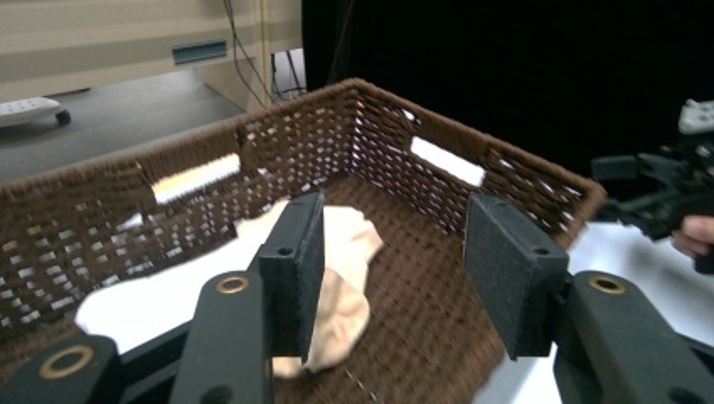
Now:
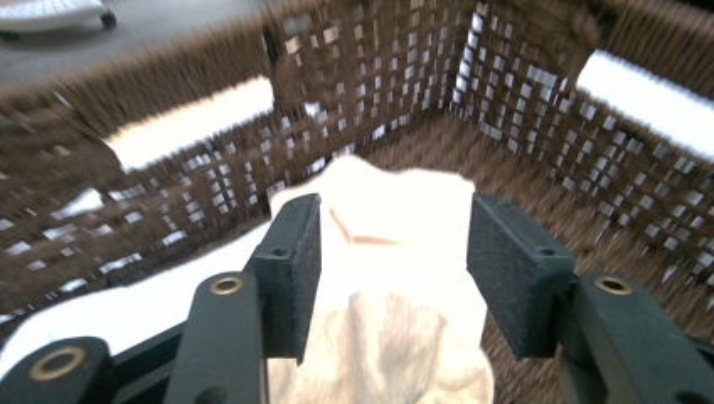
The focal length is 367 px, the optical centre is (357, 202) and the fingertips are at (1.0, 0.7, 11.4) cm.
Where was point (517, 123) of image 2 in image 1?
[389, 178]
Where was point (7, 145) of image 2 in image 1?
[108, 186]
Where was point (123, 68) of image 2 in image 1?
[168, 148]
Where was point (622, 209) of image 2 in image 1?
[448, 222]
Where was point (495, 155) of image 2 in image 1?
[379, 197]
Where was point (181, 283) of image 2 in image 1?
[182, 274]
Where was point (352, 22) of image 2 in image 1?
[284, 124]
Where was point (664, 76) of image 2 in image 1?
[442, 147]
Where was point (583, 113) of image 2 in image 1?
[417, 168]
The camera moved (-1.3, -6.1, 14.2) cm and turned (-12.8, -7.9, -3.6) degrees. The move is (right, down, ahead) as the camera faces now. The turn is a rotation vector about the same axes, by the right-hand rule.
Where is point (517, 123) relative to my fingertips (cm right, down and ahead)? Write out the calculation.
In image 1: (389, 178)
Lens distortion: small
With the camera's turn undone = (389, 178) rotated by (12.8, 7.9, 3.6) degrees = (448, 95)
Parallax in x = 448 - 517 = -69 px
Pixels from centre = 448 - 357 = 91 px
Depth = (focal length * move right - pixels from centre * move ahead) / parallax = (367 * (-1.3) - 91 * 14.2) / (-69) = (-477.1 - 1292.2) / (-69) = -1769.3 / (-69) = 25.6 cm
Right of the camera = (x - centre x) * depth / focal length = (517 - 357) * 25.6 / 367 = 11.2 cm
Down from the camera = (y - centre y) * depth / focal length = (123 - 202) * 25.6 / 367 = -5.5 cm
From the fingertips = (right, down, depth) - fingertips = (11.2, -5.5, 25.6) - (1.0, 0.7, 11.4) = (10.2, -6.2, 14.2) cm
Would the fingertips close on that exact spot? no
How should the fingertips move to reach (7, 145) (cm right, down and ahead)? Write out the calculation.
In image 1: (108, 186)
Lens distortion: small
With the camera's turn undone = (108, 186) rotated by (12.8, 7.9, 3.6) degrees = (172, 93)
Parallax in x = 172 - 7 = 165 px
Pixels from centre = 172 - 357 = -185 px
Depth = (focal length * move right - pixels from centre * move ahead) / parallax = (367 * (-1.3) - (-185) * 14.2) / 165 = (-477.1 - (-2627)) / 165 = 2149.9 / 165 = 13.0 cm
Right of the camera = (x - centre x) * depth / focal length = (7 - 357) * 13.0 / 367 = -12.4 cm
Down from the camera = (y - centre y) * depth / focal length = (145 - 202) * 13.0 / 367 = -2.0 cm
From the fingertips = (right, down, depth) - fingertips = (-12.4, -2.0, 13.0) - (1.0, 0.7, 11.4) = (-13.4, -2.7, 1.6) cm
Would the fingertips close on that exact spot? no
